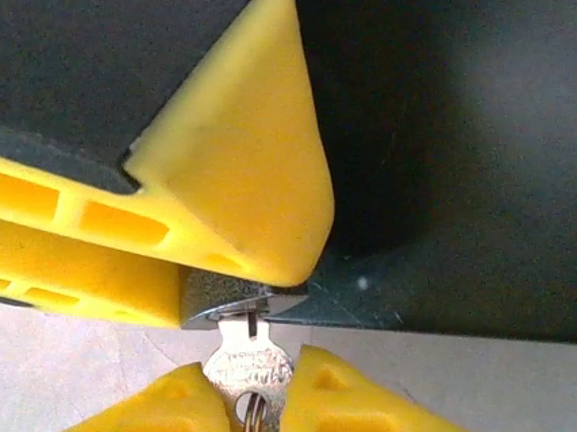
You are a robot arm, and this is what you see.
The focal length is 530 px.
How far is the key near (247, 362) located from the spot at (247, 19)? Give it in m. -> 0.056
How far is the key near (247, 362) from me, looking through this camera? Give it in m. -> 0.089
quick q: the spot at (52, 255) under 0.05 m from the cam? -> no
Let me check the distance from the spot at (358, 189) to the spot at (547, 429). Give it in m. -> 0.168
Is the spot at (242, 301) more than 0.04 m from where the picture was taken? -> yes
